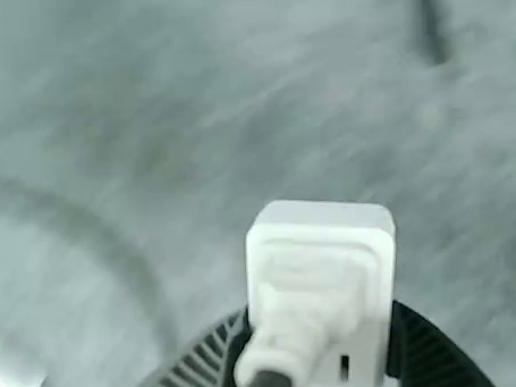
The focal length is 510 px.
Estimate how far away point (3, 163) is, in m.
0.178
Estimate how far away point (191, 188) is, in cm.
17.1
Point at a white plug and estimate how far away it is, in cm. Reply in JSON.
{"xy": [320, 258], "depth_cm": 10.9}
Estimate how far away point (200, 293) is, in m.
0.185
